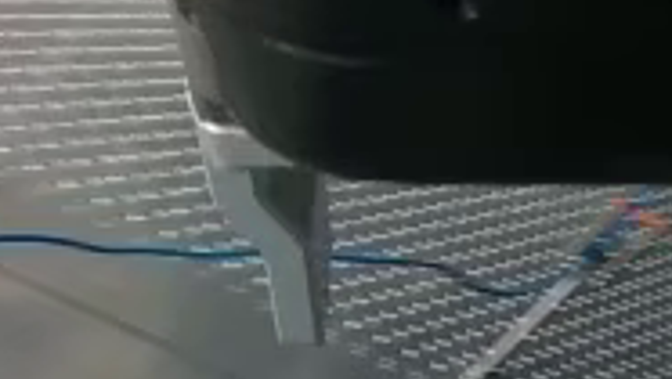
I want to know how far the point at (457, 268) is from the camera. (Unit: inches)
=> 28.3
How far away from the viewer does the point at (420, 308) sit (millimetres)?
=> 680
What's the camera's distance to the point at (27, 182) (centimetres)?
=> 61.1
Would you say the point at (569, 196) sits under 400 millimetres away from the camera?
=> No
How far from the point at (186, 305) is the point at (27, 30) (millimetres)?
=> 205
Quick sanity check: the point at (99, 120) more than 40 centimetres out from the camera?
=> Yes
